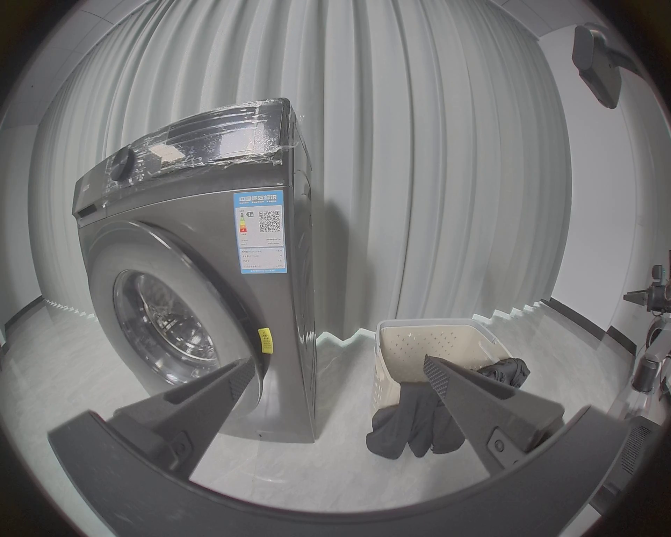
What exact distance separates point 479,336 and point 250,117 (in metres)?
0.79

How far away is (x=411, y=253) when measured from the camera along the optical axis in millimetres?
874

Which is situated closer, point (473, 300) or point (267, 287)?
point (267, 287)

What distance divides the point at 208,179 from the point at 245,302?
0.18 m

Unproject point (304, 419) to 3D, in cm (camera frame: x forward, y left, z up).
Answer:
(37.4, 7.6, -38.1)

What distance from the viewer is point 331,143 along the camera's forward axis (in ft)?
2.23

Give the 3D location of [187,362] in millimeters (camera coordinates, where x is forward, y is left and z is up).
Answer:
(369, 395, -251)

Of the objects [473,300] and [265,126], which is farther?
[473,300]

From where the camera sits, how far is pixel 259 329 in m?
0.27

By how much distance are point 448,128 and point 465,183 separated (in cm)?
29.8

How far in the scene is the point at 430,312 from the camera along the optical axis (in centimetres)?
99.1

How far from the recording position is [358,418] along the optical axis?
1.764 feet

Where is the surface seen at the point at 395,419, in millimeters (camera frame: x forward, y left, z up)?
(312, -129, -326)

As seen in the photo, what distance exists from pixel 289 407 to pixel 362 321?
2.288ft

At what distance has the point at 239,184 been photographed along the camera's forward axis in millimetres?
201

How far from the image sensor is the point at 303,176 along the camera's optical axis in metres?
0.35

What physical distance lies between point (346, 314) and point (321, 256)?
0.30m

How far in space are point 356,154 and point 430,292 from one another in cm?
80.1

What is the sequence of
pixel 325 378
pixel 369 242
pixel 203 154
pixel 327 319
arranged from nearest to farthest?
pixel 203 154 < pixel 325 378 < pixel 369 242 < pixel 327 319

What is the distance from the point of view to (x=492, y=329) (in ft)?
3.10

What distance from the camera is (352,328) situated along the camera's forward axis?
3.063 feet

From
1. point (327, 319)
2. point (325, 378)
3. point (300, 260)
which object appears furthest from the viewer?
point (327, 319)

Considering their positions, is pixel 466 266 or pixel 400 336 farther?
pixel 466 266
